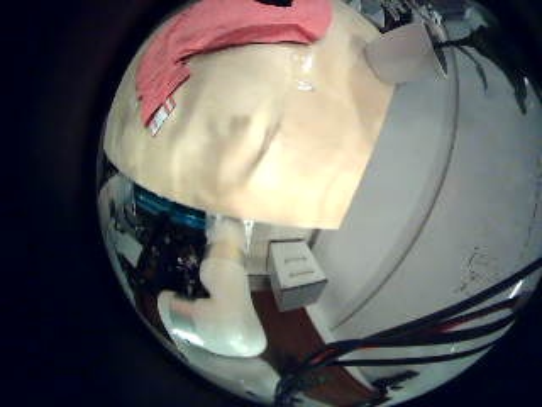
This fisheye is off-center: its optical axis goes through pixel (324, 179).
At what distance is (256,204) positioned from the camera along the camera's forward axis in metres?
0.284

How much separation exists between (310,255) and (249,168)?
113.7cm

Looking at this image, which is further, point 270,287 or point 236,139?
point 270,287

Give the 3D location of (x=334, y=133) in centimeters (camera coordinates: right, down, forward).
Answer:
(2.5, -12.2, 32.4)

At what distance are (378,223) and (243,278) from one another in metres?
0.798

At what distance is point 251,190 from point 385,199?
0.762 metres

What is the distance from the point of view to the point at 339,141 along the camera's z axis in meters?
0.340

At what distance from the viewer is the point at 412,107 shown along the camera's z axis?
698 millimetres

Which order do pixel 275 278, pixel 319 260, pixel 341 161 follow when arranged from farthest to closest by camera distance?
pixel 319 260
pixel 275 278
pixel 341 161

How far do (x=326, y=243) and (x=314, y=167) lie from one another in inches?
40.46

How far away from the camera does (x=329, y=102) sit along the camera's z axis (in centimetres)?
29.1

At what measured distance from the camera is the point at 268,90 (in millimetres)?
220

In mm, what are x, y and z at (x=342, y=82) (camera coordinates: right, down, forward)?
(48, -260, 287)

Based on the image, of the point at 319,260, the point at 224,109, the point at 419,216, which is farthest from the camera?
the point at 319,260

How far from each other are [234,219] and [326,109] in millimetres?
362

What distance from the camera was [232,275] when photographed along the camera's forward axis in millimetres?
142

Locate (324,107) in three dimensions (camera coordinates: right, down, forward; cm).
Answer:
(-0.2, -17.8, 29.0)

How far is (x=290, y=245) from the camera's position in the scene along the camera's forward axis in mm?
1157

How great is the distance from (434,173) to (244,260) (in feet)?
2.829

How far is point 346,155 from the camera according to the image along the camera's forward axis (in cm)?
36.3

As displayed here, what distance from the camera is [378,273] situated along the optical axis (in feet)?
2.200

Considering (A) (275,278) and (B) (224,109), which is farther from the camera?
(A) (275,278)
